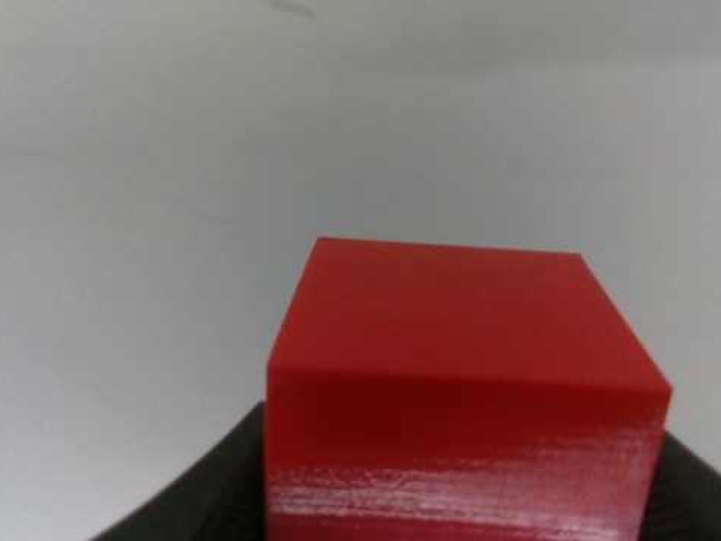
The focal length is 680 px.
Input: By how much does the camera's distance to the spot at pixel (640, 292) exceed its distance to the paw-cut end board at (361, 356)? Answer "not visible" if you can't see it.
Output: not visible
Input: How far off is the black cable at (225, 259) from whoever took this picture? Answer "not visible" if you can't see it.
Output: not visible
